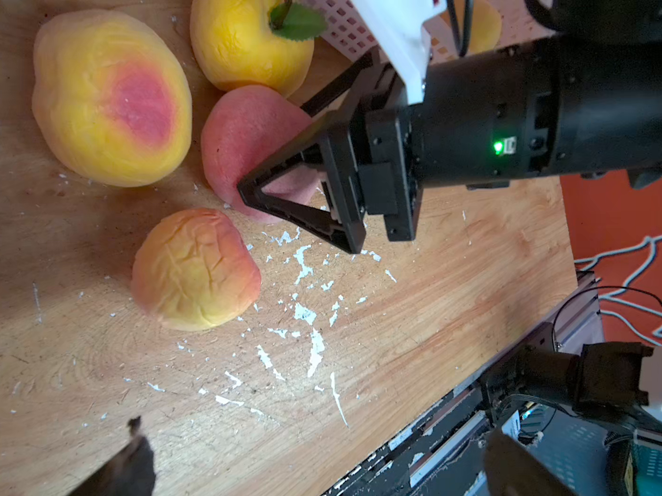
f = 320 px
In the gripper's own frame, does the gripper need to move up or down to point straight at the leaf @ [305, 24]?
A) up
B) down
A
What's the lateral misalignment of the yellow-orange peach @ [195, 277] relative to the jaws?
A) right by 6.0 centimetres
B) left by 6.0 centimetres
B
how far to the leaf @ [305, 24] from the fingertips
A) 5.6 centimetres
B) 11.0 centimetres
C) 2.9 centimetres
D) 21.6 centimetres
D
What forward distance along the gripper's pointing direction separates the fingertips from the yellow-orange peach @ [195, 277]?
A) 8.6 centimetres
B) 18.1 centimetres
A
